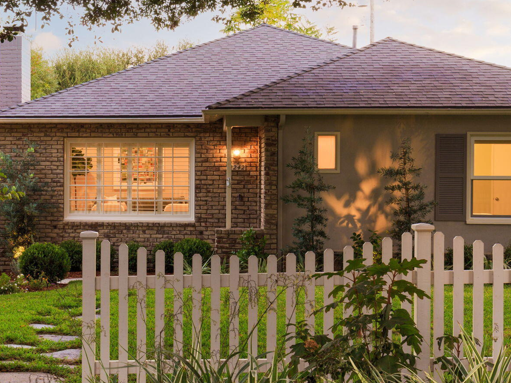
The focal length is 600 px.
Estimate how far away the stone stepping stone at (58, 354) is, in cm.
552.0
